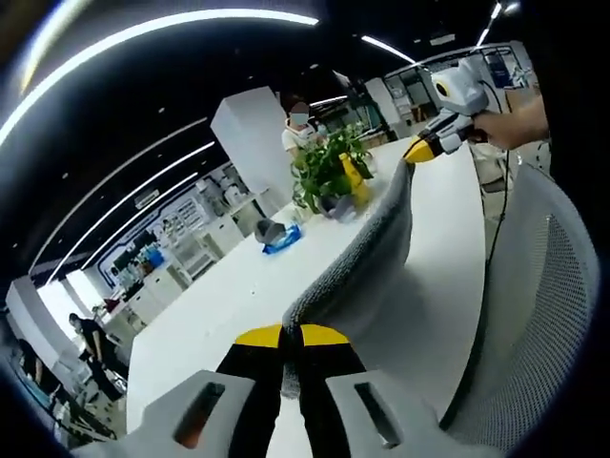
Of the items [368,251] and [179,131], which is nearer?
[368,251]

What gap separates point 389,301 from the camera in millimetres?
329

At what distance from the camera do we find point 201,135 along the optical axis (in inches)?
159.92

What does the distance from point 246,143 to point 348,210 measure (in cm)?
311.9

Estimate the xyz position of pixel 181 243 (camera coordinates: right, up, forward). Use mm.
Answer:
(-1612, -160, 2490)

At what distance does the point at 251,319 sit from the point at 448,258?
500mm

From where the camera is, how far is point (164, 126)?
8.774ft

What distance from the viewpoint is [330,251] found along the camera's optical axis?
60.0 centimetres

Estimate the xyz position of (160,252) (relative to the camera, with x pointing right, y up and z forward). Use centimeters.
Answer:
(-227.7, -33.5, 280.3)

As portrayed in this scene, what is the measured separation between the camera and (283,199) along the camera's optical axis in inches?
137.98

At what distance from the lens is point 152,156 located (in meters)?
3.344

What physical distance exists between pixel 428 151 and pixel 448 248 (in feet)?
0.755

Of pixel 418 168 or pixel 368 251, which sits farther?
pixel 418 168

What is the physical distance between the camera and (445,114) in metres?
0.211

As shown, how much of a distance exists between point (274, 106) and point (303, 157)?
3310 millimetres

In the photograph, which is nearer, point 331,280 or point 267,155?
point 331,280

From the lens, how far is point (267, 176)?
336.9 cm
